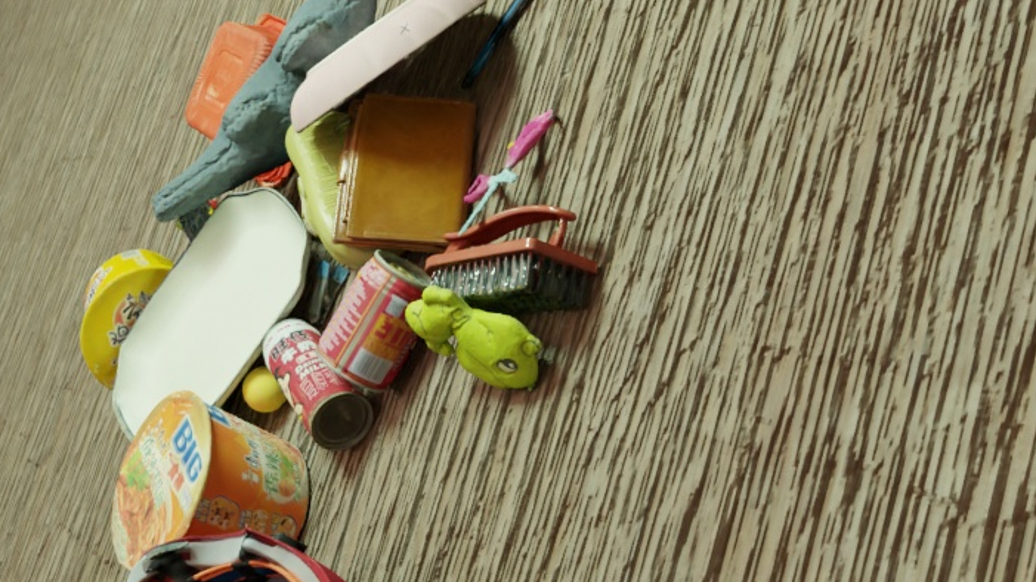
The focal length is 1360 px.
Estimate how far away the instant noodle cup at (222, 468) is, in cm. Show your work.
Edges: (115, 481), (309, 481)
Actual size parallel to the image plane ≈ 16.1 cm
Size in the image = 309 - 115 = 194 px
Depth = focal length * actual size / size in the image = 1360 * 16.1 / 194 = 112.9 cm
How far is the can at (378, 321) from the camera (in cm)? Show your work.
Edges: (410, 264), (345, 378)
Actual size parallel to the image plane ≈ 10.3 cm
Size in the image = sqrt((410 - 345)^2 + (378 - 264)^2) = 131 px
Depth = focal length * actual size / size in the image = 1360 * 10.3 / 131 = 106.9 cm
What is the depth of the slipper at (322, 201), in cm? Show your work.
Edges: (326, 115), (353, 270)
Actual size parallel to the image plane ≈ 13.5 cm
Size in the image = sqrt((353 - 326)^2 + (270 - 115)^2) = 157 px
Depth = focal length * actual size / size in the image = 1360 * 13.5 / 157 = 116.9 cm
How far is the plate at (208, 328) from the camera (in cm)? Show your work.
Edges: (292, 205), (126, 433)
Actual size parallel to the image plane ≈ 25.7 cm
Size in the image = sqrt((292 - 126)^2 + (433 - 205)^2) = 282 px
Depth = focal length * actual size / size in the image = 1360 * 25.7 / 282 = 123.9 cm
